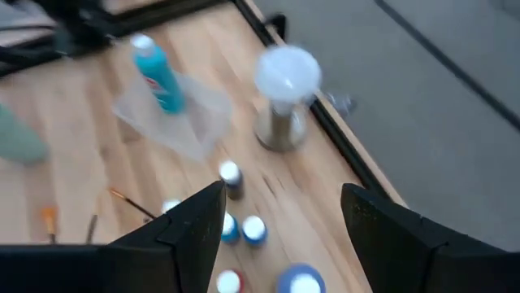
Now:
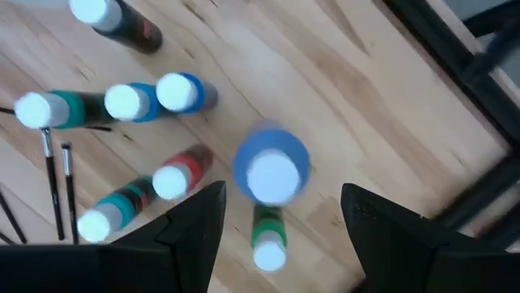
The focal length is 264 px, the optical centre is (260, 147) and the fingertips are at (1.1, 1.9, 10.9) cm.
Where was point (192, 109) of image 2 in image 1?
[258, 241]
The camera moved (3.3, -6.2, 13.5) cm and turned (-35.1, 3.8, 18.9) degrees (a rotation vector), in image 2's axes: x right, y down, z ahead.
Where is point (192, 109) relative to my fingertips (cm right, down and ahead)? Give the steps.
Match in image 1: (258, 241)
Lens distortion: small
With the camera's turn undone = (258, 241) rotated by (35.1, -3.8, -18.9) degrees = (243, 75)
Parallax in x = 243 − 192 = 51 px
Pixels from centre = 243 − 260 = -17 px
Depth = (focal length × move right − pixels from centre × move ahead) / parallax = (264 × 3.3 − (-17) × 13.5) / 51 = (871.2 − (-229.5)) / 51 = 1100.7 / 51 = 21.6 cm
Right of the camera = (x − centre x) × depth / focal length = (192 − 260) × 21.6 / 264 = -5.6 cm
Down from the camera = (y − centre y) × depth / focal length = (109 − 147) × 21.6 / 264 = -3.1 cm
Offset = (right, down, depth) − fingertips = (-5.6, -3.1, 21.6) − (1.1, 1.9, 10.9) = (-6.7, -5.0, 10.7) cm
Between the fingers? no
